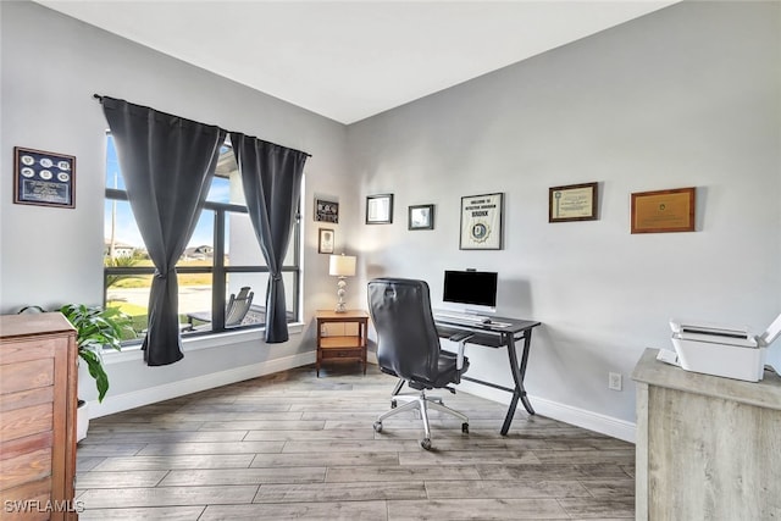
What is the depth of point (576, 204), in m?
2.516
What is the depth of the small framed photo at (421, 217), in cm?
345.0
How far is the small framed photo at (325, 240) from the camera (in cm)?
395.5
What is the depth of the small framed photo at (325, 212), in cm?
396.5
